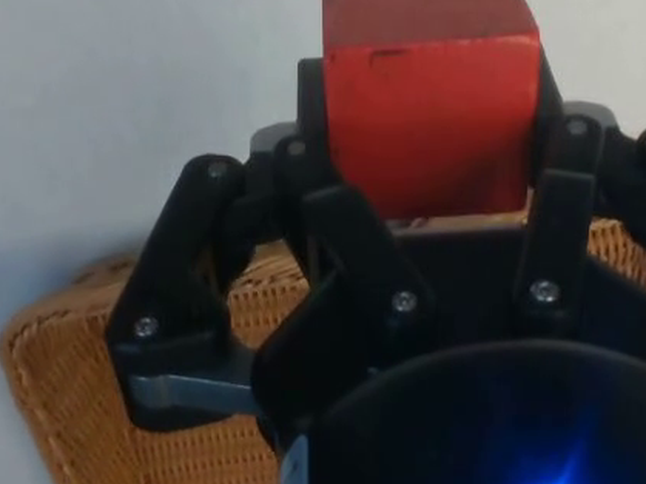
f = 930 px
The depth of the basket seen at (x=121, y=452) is 603mm.
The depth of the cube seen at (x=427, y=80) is 180mm.
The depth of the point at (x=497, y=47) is 176mm.
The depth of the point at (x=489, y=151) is 191mm.
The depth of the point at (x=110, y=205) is 505mm.
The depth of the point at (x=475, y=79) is 180mm.
